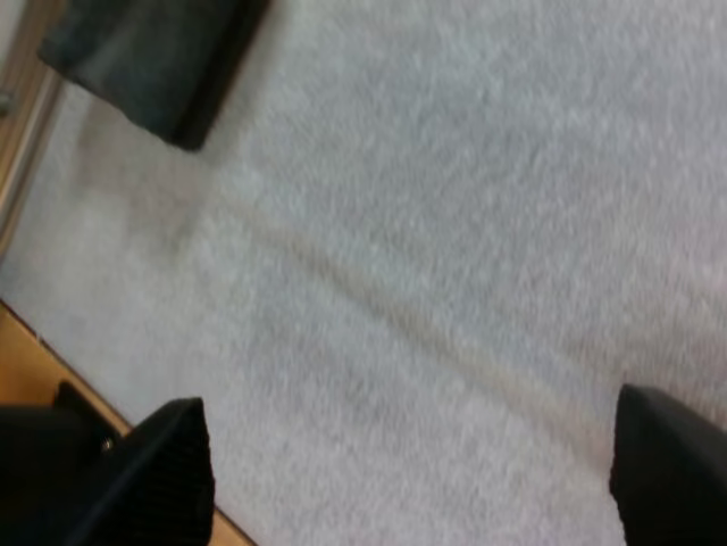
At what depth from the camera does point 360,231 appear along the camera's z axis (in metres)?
0.365

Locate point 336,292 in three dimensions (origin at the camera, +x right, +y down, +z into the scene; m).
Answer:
(-0.019, 0.005, 0.368)

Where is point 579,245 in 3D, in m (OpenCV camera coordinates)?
(0.089, -0.017, 0.298)

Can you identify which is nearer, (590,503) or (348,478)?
(590,503)

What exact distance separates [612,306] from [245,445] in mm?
214

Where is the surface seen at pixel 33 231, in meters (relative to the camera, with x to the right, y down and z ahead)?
(-0.262, -0.041, 0.542)

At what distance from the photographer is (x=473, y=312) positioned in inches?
12.67

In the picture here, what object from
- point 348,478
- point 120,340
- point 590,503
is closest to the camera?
point 590,503

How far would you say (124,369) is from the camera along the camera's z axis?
17.97 inches

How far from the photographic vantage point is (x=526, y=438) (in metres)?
0.300

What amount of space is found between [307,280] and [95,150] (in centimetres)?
23.2

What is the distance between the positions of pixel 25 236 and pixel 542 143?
0.420 metres

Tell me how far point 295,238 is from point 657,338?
199 millimetres

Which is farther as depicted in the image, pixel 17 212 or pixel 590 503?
pixel 17 212

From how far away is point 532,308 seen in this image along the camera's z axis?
30.6 centimetres

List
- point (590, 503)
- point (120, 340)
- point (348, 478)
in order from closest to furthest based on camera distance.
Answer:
point (590, 503)
point (348, 478)
point (120, 340)

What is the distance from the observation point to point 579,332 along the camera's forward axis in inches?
11.53

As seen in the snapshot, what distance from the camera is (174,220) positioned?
450 millimetres

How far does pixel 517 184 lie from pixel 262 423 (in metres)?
0.189

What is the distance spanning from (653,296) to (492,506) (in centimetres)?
11.3

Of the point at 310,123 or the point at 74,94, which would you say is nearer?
the point at 310,123

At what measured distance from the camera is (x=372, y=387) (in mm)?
347

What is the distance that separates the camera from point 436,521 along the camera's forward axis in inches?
12.50
